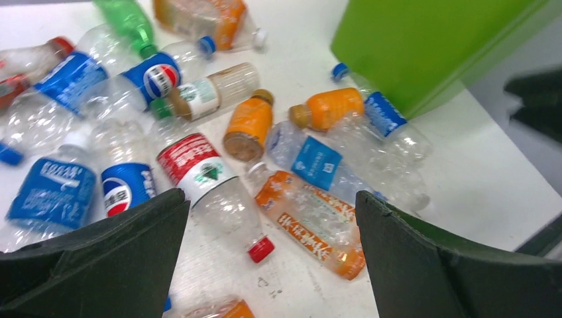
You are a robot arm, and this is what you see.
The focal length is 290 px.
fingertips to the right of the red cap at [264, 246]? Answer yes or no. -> yes
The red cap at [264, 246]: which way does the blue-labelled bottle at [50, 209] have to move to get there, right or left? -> right
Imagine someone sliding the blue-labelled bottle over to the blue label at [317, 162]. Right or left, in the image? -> right
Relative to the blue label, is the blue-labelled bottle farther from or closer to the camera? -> closer
